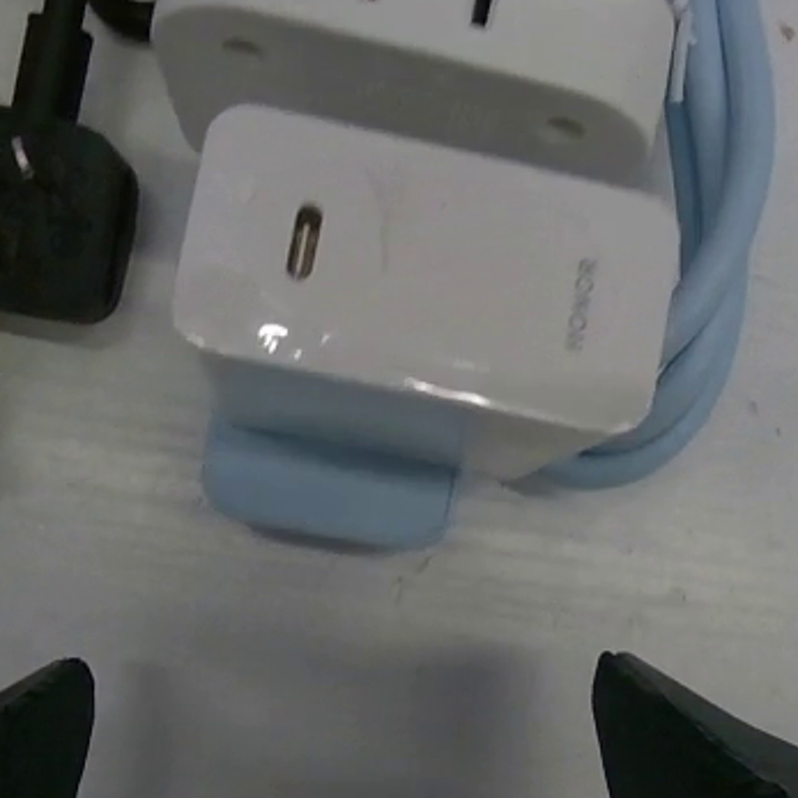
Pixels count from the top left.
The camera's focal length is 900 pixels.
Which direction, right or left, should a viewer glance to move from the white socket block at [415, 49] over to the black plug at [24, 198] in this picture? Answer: left
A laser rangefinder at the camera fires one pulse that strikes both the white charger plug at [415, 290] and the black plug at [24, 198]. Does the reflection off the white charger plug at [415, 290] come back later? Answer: no
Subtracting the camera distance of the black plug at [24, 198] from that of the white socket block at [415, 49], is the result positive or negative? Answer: negative
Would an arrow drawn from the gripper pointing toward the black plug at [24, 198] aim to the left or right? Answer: left
